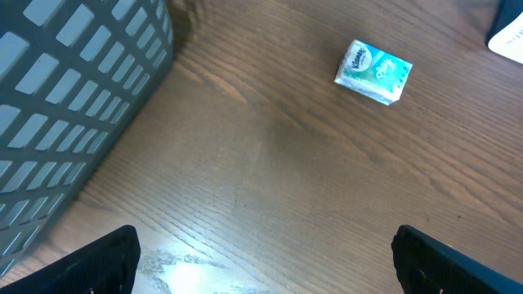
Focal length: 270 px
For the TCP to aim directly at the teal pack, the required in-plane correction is 13 cm right and 2 cm up.
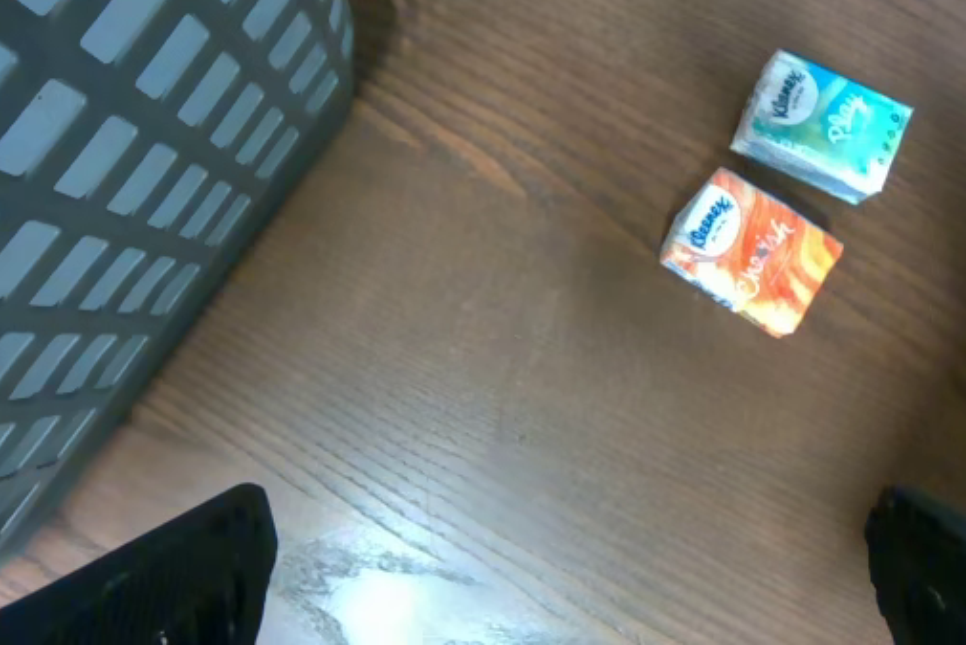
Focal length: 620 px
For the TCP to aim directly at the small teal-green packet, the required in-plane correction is 13 cm right and 2 cm up.
